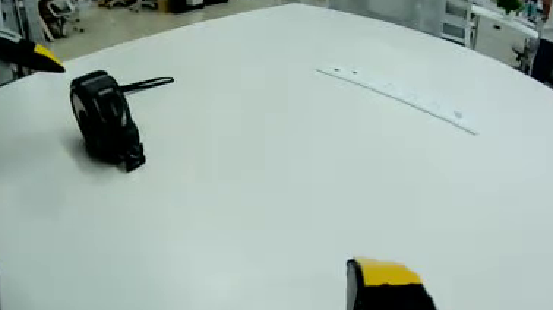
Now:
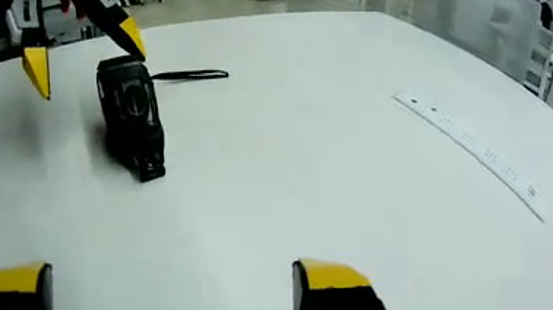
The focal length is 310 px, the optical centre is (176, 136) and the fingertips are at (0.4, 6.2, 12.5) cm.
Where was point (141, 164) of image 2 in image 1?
[125, 156]
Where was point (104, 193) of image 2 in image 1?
[95, 188]
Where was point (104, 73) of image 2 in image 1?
[79, 88]
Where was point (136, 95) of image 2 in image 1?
[113, 100]
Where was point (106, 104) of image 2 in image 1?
[82, 115]
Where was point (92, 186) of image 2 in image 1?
[86, 183]
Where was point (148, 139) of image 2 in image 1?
[125, 135]
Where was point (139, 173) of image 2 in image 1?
[125, 164]
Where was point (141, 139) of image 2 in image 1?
[119, 137]
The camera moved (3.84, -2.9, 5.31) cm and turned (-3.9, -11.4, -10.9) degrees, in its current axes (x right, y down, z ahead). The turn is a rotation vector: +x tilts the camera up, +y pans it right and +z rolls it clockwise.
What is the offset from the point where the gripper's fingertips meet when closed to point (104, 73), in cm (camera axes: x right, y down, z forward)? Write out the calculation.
Match in image 1: (79, 88)
Lens distortion: small
Without the rotation = (79, 88) rotated by (3.9, 11.4, 10.9) degrees = (155, 57)
Parallax in x = 155 - 104 = 51 px
Pixels from centre = 155 - 176 = -21 px
Depth = (focal length * move right - pixels from centre * move ahead) / parallax = (310 * 3.84 - (-21) * 5.31) / 51 = (1190.4 - (-111.51)) / 51 = 1301.91 / 51 = 25.5 cm
Right of the camera ~ -6.1 cm
Down from the camera ~ -5.3 cm
From the fingertips = (right, down, depth) - fingertips = (-6.1, -5.3, 25.5) - (0.4, 6.2, 12.5) = (-6.5, -11.5, 13.0) cm
If I closed now, would that point be between the fingertips? no
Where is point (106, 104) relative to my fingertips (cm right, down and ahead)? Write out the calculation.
Match in image 1: (82, 115)
Lens distortion: small
Without the rotation = (82, 115) rotated by (3.9, 11.4, 10.9) degrees = (153, 84)
Parallax in x = 153 - 106 = 47 px
Pixels from centre = 153 - 176 = -23 px
Depth = (focal length * move right - pixels from centre * move ahead) / parallax = (310 * 3.84 - (-23) * 5.31) / 47 = (1190.4 - (-122.13)) / 47 = 1312.53 / 47 = 27.9 cm
Right of the camera = (x - centre x) * depth / focal length = (106 - 176) * 27.9 / 310 = -6.3 cm
Down from the camera = (y - centre y) * depth / focal length = (104 - 136) * 27.9 / 310 = -2.9 cm
From the fingertips = (right, down, depth) - fingertips = (-6.3, -2.9, 27.9) - (0.4, 6.2, 12.5) = (-6.7, -9.1, 15.4) cm
If I closed now, would that point be between the fingertips? no
